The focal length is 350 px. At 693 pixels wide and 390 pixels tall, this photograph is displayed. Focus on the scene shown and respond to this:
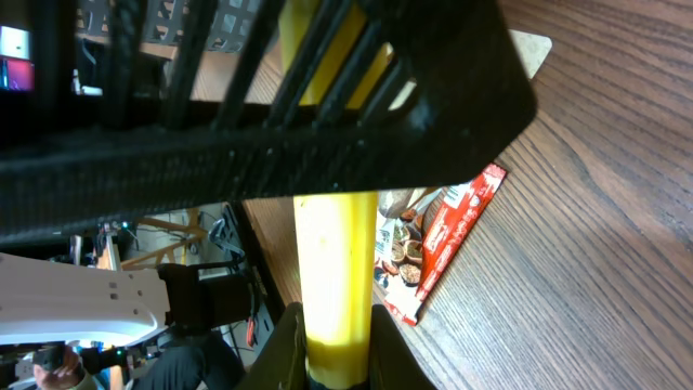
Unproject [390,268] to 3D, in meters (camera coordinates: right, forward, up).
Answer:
(0.039, 0.292, -0.062)

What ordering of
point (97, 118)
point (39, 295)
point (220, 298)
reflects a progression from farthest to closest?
point (220, 298)
point (39, 295)
point (97, 118)

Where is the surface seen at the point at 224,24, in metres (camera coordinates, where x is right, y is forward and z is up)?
(-0.139, 0.408, 0.198)

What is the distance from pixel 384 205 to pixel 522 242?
102 mm

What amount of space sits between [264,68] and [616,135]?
1.407 feet

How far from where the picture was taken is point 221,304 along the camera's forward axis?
41.8 cm

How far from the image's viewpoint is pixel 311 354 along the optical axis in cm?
7.2

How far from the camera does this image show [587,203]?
209 millimetres

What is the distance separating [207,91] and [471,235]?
1.923 feet

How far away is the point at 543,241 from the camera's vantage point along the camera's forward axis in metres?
0.23

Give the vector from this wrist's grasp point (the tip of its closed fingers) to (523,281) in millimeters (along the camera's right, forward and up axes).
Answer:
(123, 143, -25)

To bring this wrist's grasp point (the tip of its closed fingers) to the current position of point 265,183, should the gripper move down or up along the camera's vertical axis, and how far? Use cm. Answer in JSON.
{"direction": "up", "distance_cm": 3.6}

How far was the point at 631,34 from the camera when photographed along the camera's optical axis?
19.3 centimetres

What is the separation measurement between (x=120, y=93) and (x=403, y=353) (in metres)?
0.06

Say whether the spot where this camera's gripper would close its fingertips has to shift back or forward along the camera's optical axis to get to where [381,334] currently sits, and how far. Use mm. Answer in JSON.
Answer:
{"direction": "back", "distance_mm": 22}

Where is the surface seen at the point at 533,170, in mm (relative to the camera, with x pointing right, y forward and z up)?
(126, 232, 15)

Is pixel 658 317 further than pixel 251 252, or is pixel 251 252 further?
pixel 251 252

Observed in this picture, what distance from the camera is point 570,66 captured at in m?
0.22

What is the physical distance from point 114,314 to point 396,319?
0.808 ft

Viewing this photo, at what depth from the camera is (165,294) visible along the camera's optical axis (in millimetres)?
352

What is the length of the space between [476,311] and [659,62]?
0.19 metres

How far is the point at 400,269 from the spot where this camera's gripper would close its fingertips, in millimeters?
192

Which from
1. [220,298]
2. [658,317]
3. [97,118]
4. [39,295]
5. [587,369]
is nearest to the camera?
[97,118]

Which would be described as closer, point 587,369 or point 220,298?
point 587,369

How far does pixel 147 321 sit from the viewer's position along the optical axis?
32.5 centimetres

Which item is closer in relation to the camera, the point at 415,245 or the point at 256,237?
the point at 415,245

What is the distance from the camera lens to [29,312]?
24.9cm
